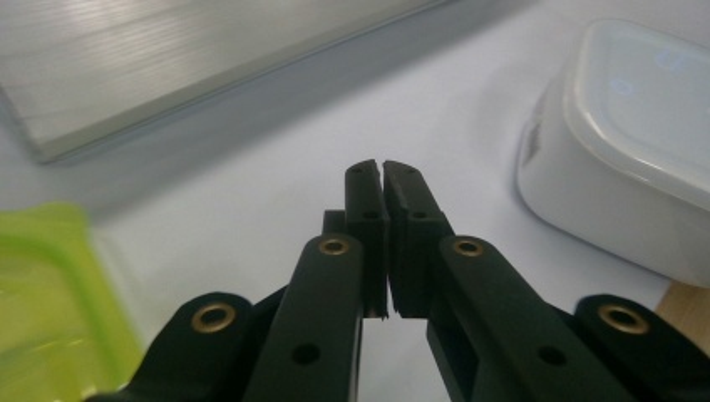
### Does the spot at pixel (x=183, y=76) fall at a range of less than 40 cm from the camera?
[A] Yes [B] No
[A]

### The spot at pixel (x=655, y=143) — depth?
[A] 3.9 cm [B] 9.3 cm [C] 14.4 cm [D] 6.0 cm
[C]

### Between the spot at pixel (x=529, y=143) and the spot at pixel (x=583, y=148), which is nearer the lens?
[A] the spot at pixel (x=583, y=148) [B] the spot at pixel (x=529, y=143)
[A]

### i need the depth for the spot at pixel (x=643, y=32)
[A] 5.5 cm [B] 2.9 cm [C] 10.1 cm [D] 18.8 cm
[D]

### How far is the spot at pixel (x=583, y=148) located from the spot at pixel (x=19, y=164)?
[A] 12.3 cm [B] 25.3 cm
[B]

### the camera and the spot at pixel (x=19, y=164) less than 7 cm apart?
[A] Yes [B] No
[B]

